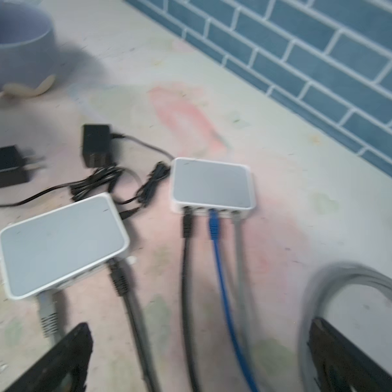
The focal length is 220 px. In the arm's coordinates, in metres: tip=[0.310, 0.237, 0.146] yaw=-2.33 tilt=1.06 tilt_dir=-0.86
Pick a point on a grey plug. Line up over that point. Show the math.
Grey plug: pixel (48, 310)
Where the gripper would land: (169, 349)
Error right in the image ~ -0.105 m
Error up in the image ~ 0.024 m
Image right, in the arm's axes = (cos(yaw), sin(yaw)) = (cos(-2.33), sin(-2.33)) = (-0.688, -0.725)
Image up, in the arm's axes = (-sin(yaw), cos(yaw)) = (0.725, -0.688)
Move = error right * image right + error up * image up = -0.105 * (-0.688, -0.725) + 0.024 * (0.725, -0.688) = (0.090, 0.060) m
New position = tip + move = (0.310, 0.237) + (0.090, 0.060) = (0.400, 0.297) m
Distance to move = sqrt(0.090**2 + 0.060**2) = 0.108 m
Lined up to begin with (within 0.02 m)? 0.108 >= 0.02, so no
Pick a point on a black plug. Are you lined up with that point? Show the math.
Black plug: pixel (118, 276)
Where the gripper would land: (169, 349)
Error right in the image ~ -0.054 m
Error up in the image ~ 0.056 m
Image right, in the arm's axes = (cos(yaw), sin(yaw)) = (cos(-2.33), sin(-2.33)) = (-0.688, -0.725)
Image up, in the arm's axes = (-sin(yaw), cos(yaw)) = (0.725, -0.688)
Move = error right * image right + error up * image up = -0.054 * (-0.688, -0.725) + 0.056 * (0.725, -0.688) = (0.078, 0.001) m
New position = tip + move = (0.310, 0.237) + (0.078, 0.001) = (0.388, 0.238) m
Distance to move = sqrt(0.078**2 + 0.001**2) = 0.078 m
Lined up (within 0.02 m)? 0.078 >= 0.02, so no
